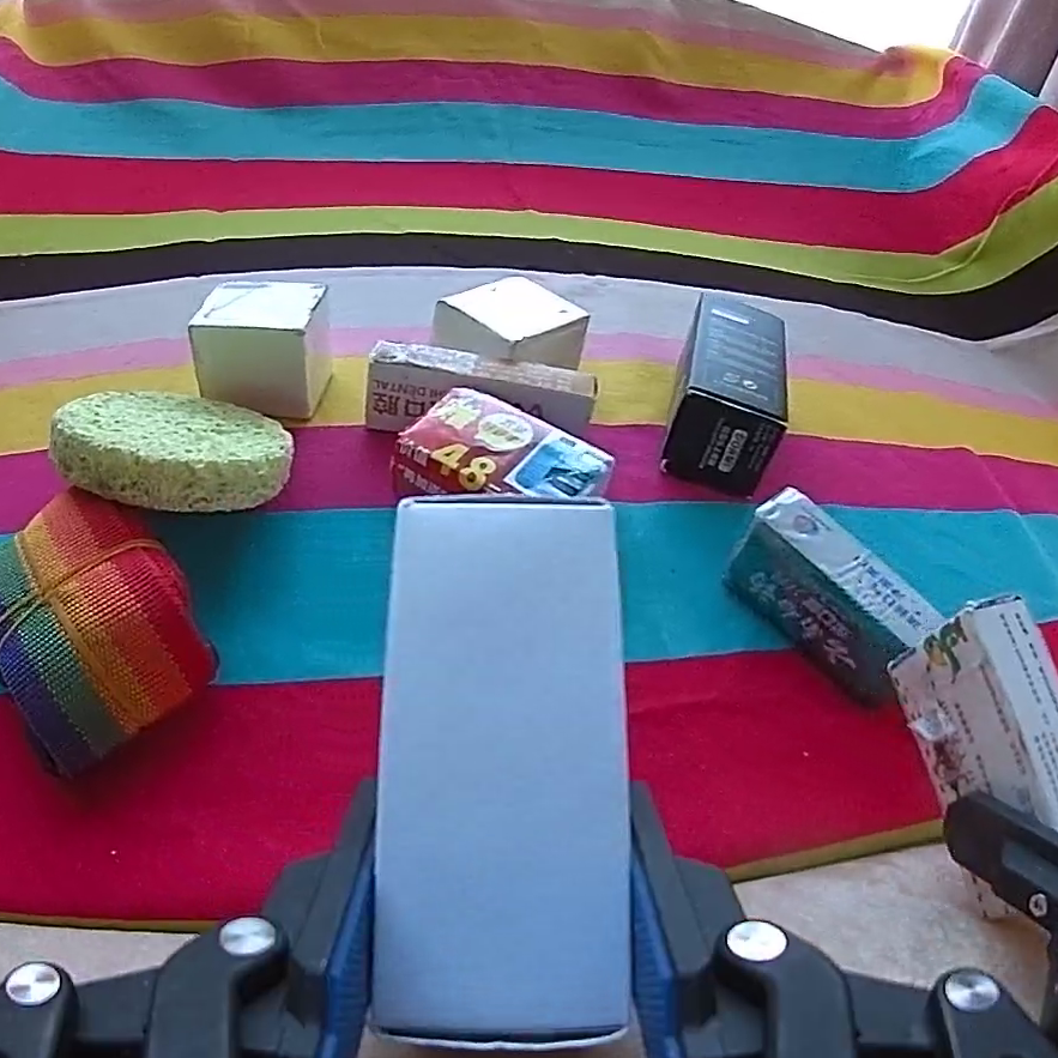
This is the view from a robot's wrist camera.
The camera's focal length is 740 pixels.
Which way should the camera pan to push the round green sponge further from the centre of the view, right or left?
right
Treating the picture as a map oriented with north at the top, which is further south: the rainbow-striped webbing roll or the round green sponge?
the rainbow-striped webbing roll
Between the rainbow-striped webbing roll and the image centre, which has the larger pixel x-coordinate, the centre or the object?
the centre
